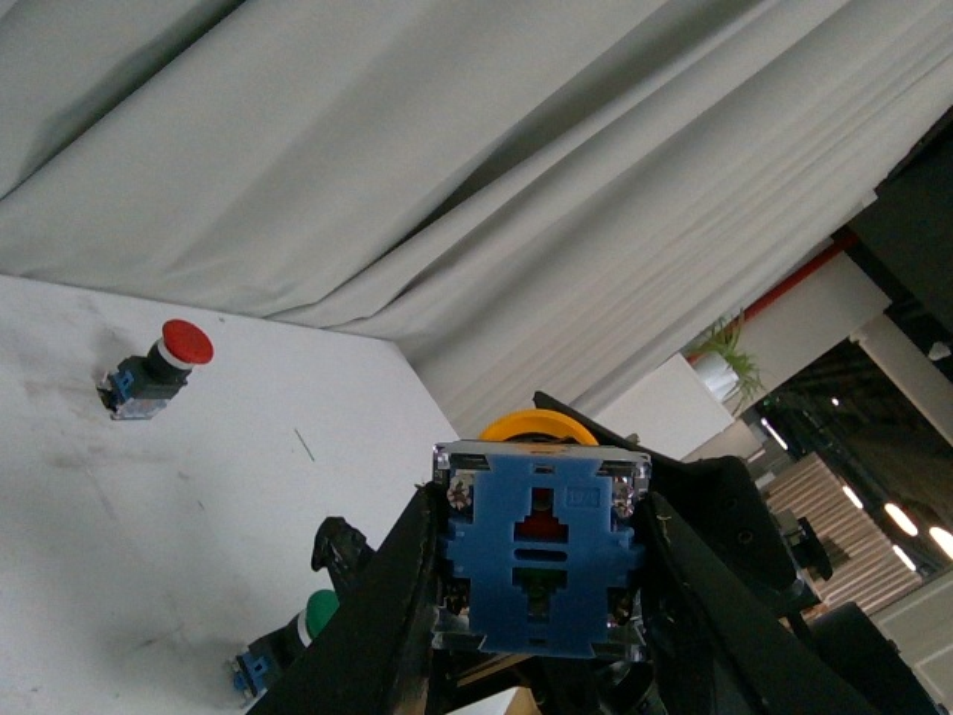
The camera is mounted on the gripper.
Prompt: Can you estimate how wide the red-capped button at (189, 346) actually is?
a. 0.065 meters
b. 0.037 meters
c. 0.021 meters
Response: b

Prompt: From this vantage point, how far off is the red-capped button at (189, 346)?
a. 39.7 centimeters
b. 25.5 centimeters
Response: a

